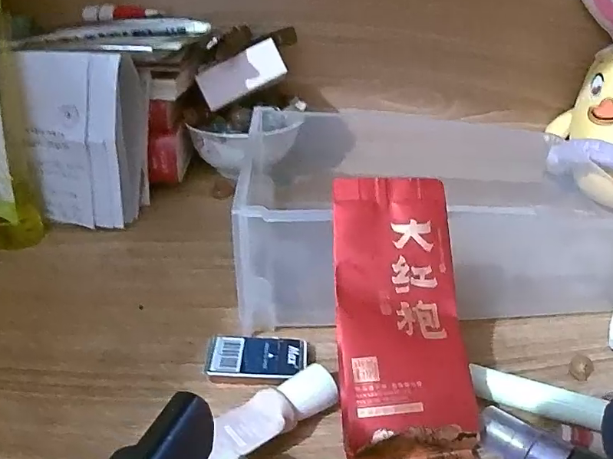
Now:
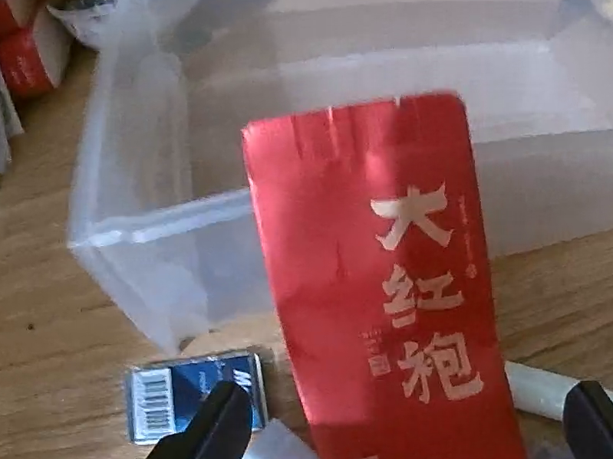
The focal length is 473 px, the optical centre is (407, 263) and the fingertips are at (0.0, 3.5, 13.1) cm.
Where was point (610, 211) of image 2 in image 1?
[560, 294]
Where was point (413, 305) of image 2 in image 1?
[408, 281]
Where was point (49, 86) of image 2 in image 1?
[175, 180]
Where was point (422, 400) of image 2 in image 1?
[407, 333]
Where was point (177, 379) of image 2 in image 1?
[248, 345]
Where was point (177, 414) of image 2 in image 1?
[244, 361]
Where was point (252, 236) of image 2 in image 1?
[325, 240]
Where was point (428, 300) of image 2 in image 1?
[417, 280]
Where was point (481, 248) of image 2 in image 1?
[448, 257]
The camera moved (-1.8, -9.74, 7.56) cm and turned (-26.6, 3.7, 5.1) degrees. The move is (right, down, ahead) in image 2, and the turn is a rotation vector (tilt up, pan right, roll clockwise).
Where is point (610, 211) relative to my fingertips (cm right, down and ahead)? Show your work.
In image 1: (560, 294)
Lens distortion: noticeable, but triangulation still works here
Without the rotation = (560, 294) rotated by (26.6, -3.7, -5.1) degrees = (530, 52)
Disparity in y = 52 - 211 = -159 px
Pixels from centre = 52 - 263 = -211 px
Depth = (focal length * move down - pixels from centre * move ahead) / disparity = (473 * (-9.74) - (-211) * 7.56) / (-159) = (-4607.02 - (-1595.16)) / (-159) = -3011.86 / (-159) = 18.9 cm
Right of the camera ≈ 8.7 cm
Down from the camera ≈ -2.3 cm
Offset = (right, down, depth) - fingertips = (8.7, -2.3, 18.9) - (0.0, 3.5, 13.1) = (8.7, -5.8, 5.8) cm
Would the fingertips close on that exact spot? no
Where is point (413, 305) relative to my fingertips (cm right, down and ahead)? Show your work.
In image 1: (408, 281)
Lens distortion: small
Without the rotation = (408, 281) rotated by (26.6, -3.7, -5.1) degrees = (367, 50)
Disparity in y = 50 - 305 = -255 px
Pixels from centre = 50 - 263 = -213 px
Depth = (focal length * move down - pixels from centre * move ahead) / disparity = (473 * (-9.74) - (-213) * 7.56) / (-255) = (-4607.02 - (-1610.28)) / (-255) = -2996.74 / (-255) = 11.8 cm
Right of the camera = (x - centre x) * depth / focal length = (413 - 407) * 11.8 / 473 = 0.1 cm
Down from the camera = (y - centre y) * depth / focal length = (305 - 263) * 11.8 / 473 = 1.0 cm
Offset = (right, down, depth) - fingertips = (0.1, 1.0, 11.8) - (0.0, 3.5, 13.1) = (0.1, -2.5, -1.3) cm
Would the fingertips close on that exact spot? no
